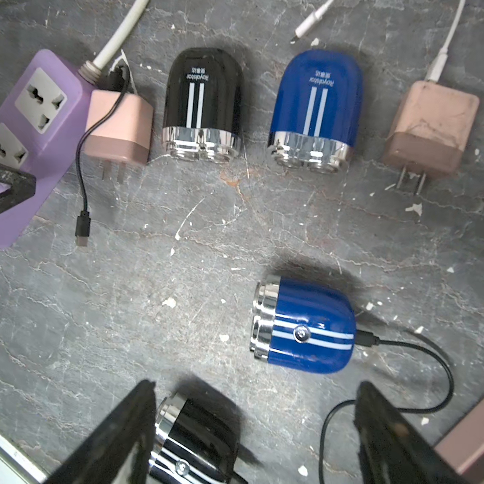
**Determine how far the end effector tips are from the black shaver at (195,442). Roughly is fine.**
6 inches

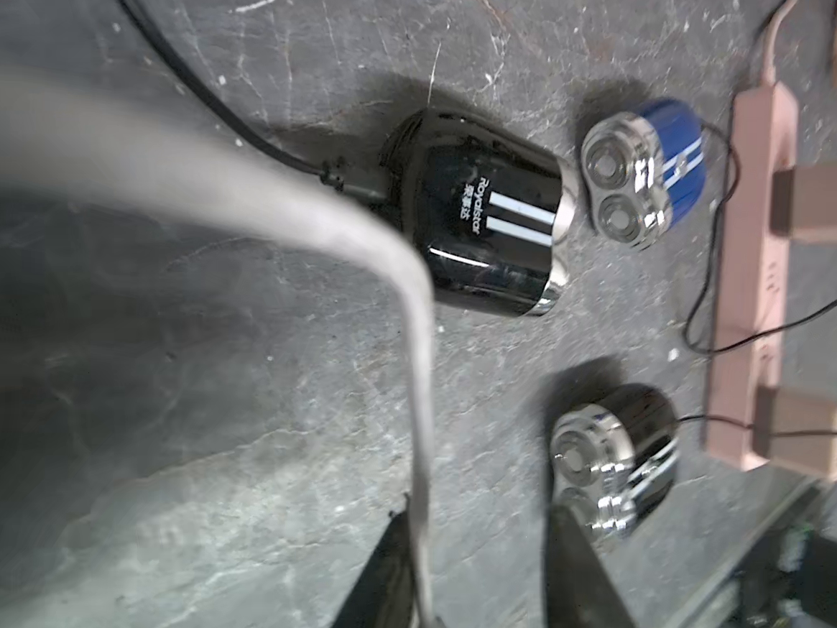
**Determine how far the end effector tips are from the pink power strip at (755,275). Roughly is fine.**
11 inches

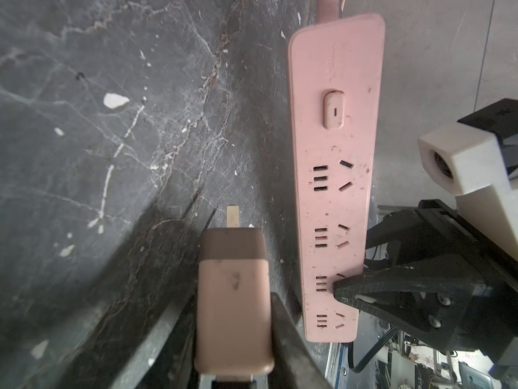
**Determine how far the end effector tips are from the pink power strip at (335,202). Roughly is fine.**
3 inches

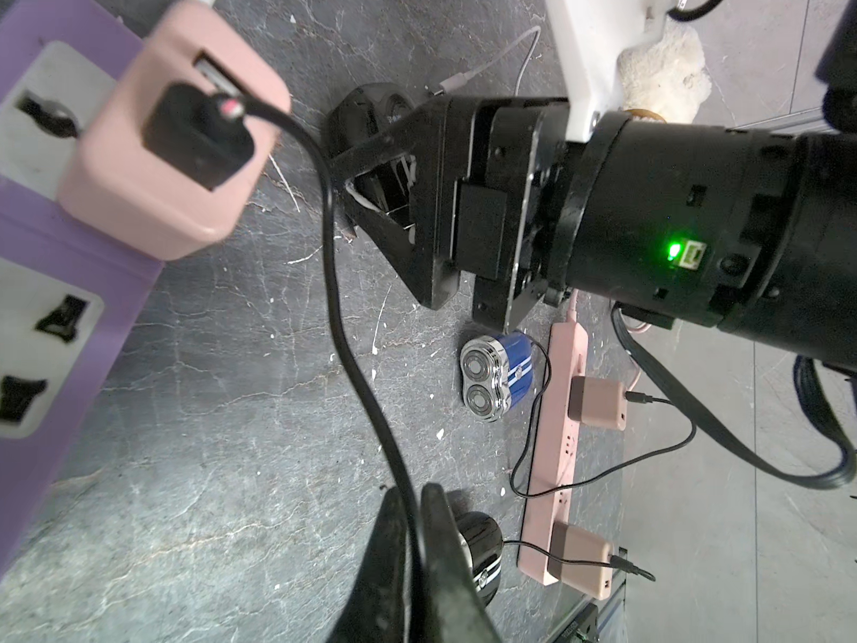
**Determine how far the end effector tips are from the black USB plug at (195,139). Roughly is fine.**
4 inches

